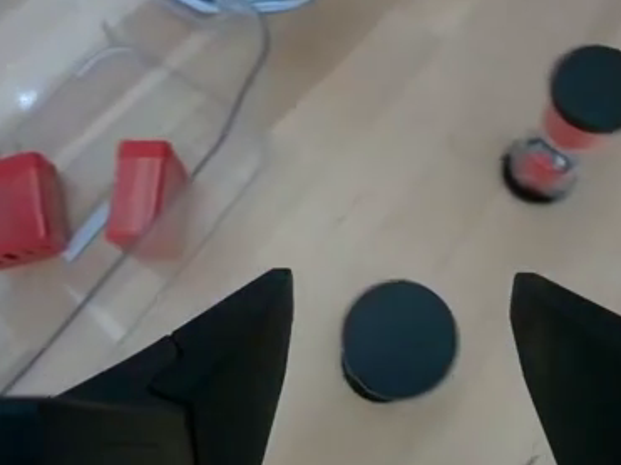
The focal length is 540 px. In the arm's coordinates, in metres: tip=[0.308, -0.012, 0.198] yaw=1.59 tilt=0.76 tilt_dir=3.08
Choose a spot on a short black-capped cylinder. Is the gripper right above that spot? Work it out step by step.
Short black-capped cylinder: at (399, 338)
Spot straight below the gripper: (358, 359)
Gap right in the picture ≈ 0.016 m
Gap up in the picture ≈ 0.008 m
Picture right, in the arm's axes = (cos(yaw), sin(yaw)) = (cos(1.59), sin(1.59)) = (-0.019, 1.000)
Picture up, in the arm's axes = (-sin(yaw), cos(yaw)) = (-1.000, -0.019)
Move = gap right × picture right + gap up × picture up = 0.016 × (-0.019, 1.000) + 0.008 × (-1.000, -0.019) = (-0.008, 0.016) m
New position = tip + move = (0.308, -0.012) + (-0.008, 0.016) = (0.300, 0.004) m
Distance to move = √((-0.008)² + 0.016²) = 0.018 m
Lined up (within 0.02 m)? 0.018 < 0.02, so yes
